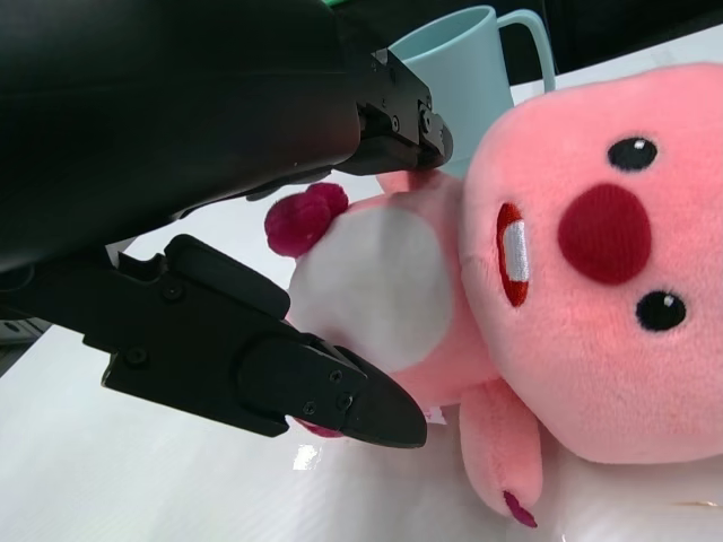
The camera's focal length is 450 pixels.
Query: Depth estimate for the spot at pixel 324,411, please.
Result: About 0.104m from the camera.
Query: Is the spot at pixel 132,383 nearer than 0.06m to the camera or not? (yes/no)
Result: No.
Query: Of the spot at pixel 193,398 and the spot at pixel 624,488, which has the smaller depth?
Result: The spot at pixel 193,398 is closer to the camera.
